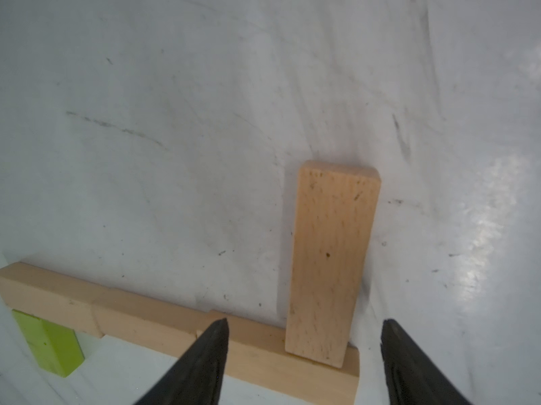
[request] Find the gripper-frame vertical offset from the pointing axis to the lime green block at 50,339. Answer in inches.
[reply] 2.9 inches down.
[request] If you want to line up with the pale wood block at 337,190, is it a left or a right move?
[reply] Right.
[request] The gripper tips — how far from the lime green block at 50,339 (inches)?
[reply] 8.2 inches.
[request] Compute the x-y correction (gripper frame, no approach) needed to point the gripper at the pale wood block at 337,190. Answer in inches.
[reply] 0.4 inches right, then 2.2 inches up.
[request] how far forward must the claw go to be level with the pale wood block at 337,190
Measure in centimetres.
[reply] 1.0 centimetres.
